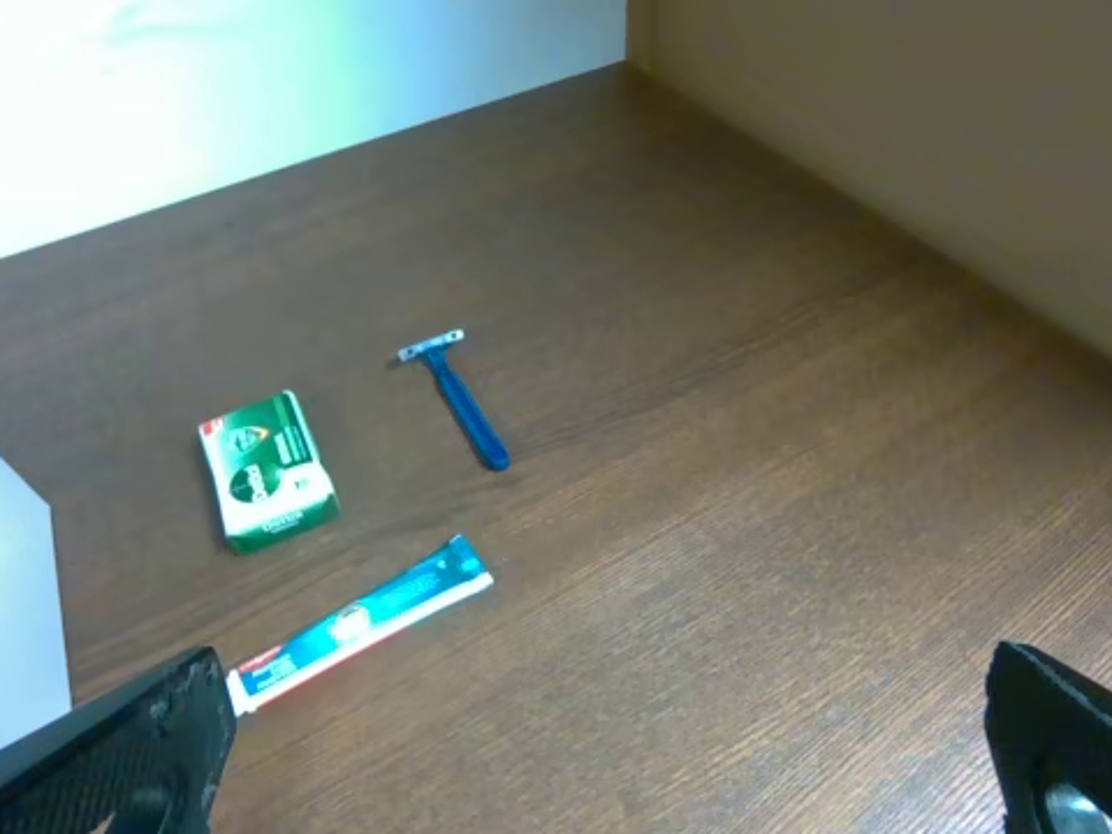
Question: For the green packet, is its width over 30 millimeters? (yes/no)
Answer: Yes

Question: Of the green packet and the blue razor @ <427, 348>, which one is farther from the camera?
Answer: blue razor

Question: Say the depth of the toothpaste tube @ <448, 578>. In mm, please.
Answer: 384

